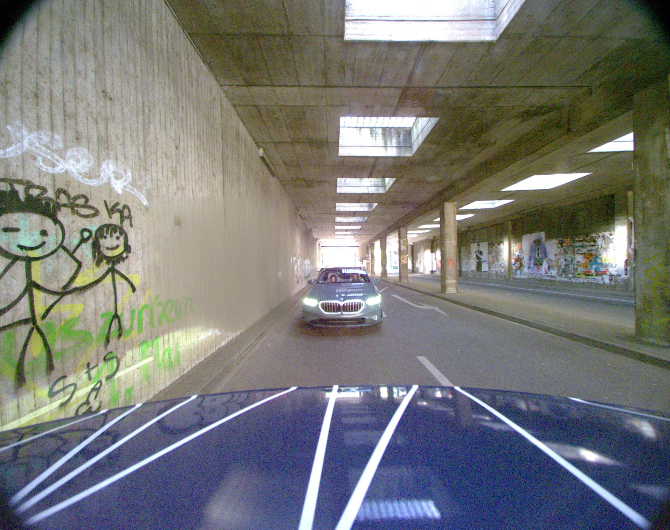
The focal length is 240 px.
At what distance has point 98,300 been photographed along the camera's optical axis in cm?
213

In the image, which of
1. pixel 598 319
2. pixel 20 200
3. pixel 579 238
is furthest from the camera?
pixel 579 238

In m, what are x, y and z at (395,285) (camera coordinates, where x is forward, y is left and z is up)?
(16.72, -4.23, -1.29)

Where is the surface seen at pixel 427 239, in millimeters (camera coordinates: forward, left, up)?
(33090, -12779, 3972)

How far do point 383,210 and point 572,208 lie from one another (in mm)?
10379

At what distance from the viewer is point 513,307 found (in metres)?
7.67

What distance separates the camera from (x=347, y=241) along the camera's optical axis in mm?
33723

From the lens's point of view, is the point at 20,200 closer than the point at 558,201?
Yes

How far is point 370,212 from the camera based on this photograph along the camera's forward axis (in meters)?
14.8

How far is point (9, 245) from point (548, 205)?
20.1 metres

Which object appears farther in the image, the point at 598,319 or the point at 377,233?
the point at 377,233

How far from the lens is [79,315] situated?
77.7 inches

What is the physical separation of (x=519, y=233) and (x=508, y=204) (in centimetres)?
469

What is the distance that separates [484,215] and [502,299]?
9087mm

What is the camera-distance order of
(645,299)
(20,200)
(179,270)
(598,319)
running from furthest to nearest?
1. (598,319)
2. (645,299)
3. (179,270)
4. (20,200)

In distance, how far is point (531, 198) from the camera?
12.3 metres

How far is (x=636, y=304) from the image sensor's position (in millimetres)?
3864

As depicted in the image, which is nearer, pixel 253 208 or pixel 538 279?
pixel 253 208

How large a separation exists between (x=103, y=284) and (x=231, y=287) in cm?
268

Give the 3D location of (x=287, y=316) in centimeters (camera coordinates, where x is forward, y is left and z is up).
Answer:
(819, 170, -168)

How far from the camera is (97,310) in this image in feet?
6.95

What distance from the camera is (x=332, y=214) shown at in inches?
607

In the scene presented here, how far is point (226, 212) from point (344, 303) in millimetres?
3065
